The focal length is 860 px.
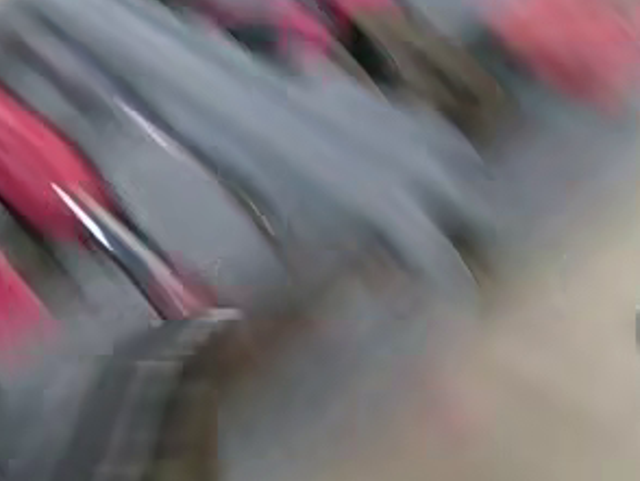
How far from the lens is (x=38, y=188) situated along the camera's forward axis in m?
0.212

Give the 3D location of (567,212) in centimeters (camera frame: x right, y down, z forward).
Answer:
(5.4, -0.6, 18.4)

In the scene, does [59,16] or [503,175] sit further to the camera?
[59,16]

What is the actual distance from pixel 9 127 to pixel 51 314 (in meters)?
0.072

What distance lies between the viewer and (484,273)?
7.00 inches

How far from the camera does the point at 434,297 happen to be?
6.89 inches

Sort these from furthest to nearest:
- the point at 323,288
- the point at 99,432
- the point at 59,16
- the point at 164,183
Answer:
the point at 59,16, the point at 164,183, the point at 323,288, the point at 99,432

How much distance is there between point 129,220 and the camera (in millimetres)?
197

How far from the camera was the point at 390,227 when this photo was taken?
17.2 centimetres

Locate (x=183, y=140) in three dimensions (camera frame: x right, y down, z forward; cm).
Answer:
(-3.3, -2.4, 21.3)

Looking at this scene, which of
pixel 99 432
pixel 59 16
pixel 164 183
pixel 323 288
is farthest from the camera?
pixel 59 16

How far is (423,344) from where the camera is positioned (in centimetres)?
16.8

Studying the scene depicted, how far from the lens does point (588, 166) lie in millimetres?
190

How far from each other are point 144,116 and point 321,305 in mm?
85

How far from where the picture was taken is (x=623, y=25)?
0.643ft

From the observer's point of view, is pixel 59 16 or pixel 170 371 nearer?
pixel 170 371

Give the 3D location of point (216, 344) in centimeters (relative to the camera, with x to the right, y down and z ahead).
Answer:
(-1.1, 1.1, 8.9)

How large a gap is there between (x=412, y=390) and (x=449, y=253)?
0.032m

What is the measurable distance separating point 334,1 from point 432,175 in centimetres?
8.0

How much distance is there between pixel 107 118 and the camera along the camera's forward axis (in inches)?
8.97

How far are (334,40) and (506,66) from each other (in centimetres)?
4.7

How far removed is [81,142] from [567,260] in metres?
0.126

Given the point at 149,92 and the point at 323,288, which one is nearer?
the point at 323,288
